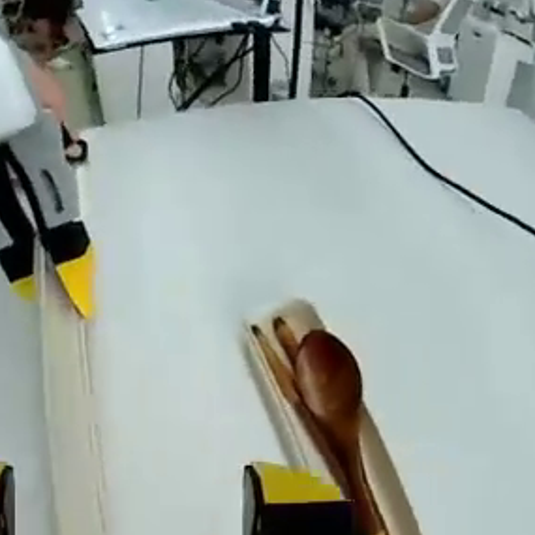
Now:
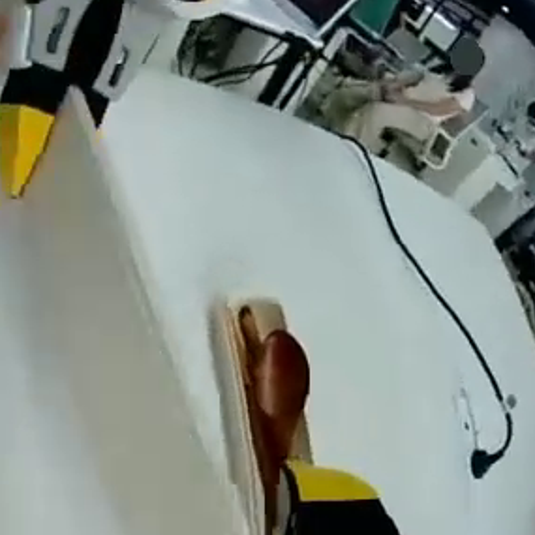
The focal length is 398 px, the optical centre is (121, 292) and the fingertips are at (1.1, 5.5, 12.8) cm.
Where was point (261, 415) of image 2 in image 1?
[318, 423]
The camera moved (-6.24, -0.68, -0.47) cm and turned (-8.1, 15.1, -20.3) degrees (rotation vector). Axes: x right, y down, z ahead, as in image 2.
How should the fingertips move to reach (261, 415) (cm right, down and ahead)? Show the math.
In image 1: (318, 423)
Lens distortion: large, but it mostly cancels out here
Corrected for the turn = (318, 423) rotated by (8.1, -15.1, 20.3) degrees = (156, 392)
Shift in x = 156 - 261 = -105 px
Pixels from centre = 156 - 121 = 35 px
Depth = (focal length * move right - pixels from centre * move ahead) / shift = (398 * (-6.24) - 35 * (-0.47)) / (-105) = (-2483.52 - (-16.45)) / (-105) = -2467.07 / (-105) = 23.5 cm
Right of the camera ≈ 9.0 cm
Down from the camera ≈ 7.9 cm
Offset = (right, down, depth) - fingertips = (9.0, 7.9, 23.5) - (1.1, 5.5, 12.8) = (7.9, 2.4, 10.7) cm
Is that point where the fingertips would close? no
